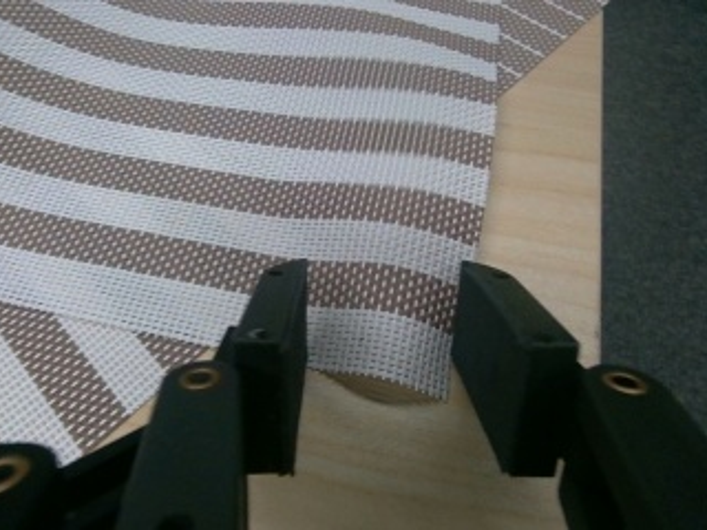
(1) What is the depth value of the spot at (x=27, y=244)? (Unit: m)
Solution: Maybe 0.123 m.
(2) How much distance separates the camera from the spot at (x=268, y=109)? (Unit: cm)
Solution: Approximately 14.5 cm.
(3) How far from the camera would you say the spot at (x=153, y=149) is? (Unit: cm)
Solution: It's 13.8 cm away.
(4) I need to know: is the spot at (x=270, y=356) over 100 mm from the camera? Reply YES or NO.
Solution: NO
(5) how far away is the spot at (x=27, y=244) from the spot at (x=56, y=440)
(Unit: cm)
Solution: approx 5.3 cm
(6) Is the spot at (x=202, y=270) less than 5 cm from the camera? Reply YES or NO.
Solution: NO
